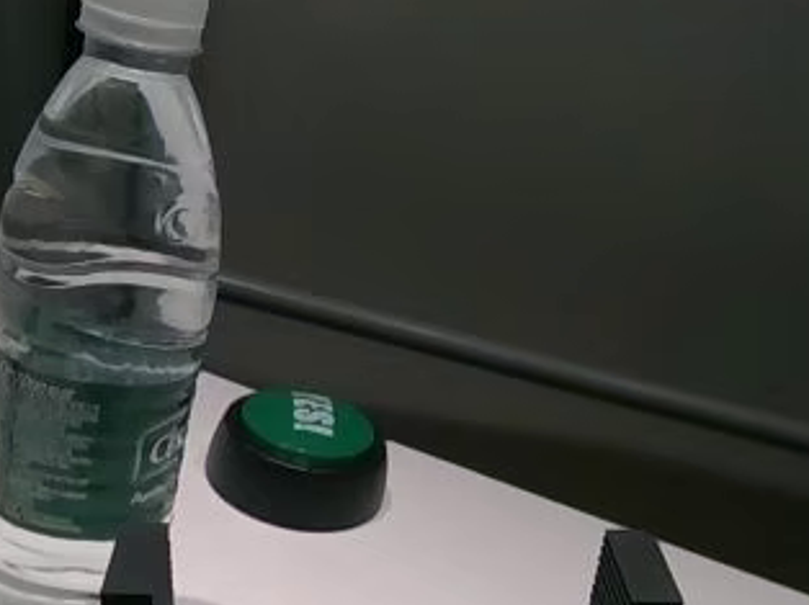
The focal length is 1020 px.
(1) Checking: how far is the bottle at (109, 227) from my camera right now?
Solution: approx. 0.263 metres
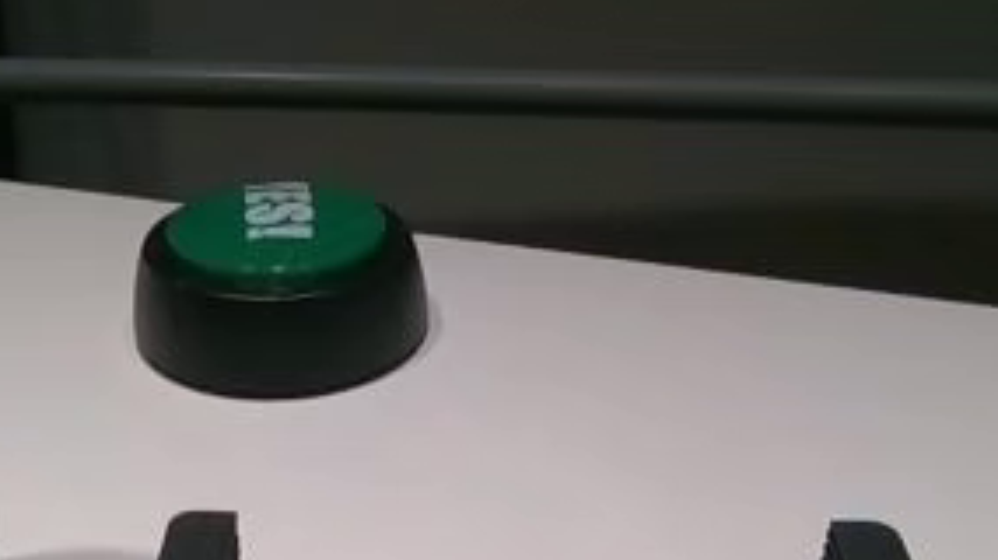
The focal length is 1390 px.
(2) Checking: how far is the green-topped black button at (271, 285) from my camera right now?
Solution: approx. 0.367 metres
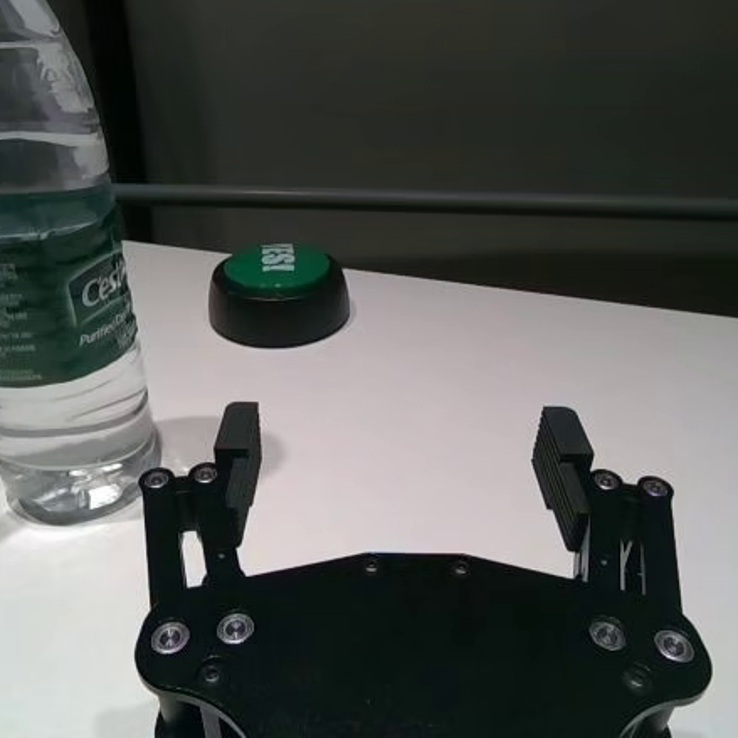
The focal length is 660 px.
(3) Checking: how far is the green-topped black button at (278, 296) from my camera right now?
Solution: approx. 0.371 metres
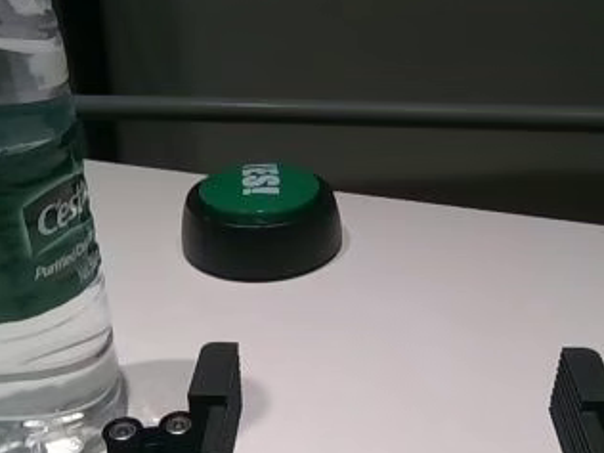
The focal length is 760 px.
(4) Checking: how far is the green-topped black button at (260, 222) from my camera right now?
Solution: approx. 0.372 metres
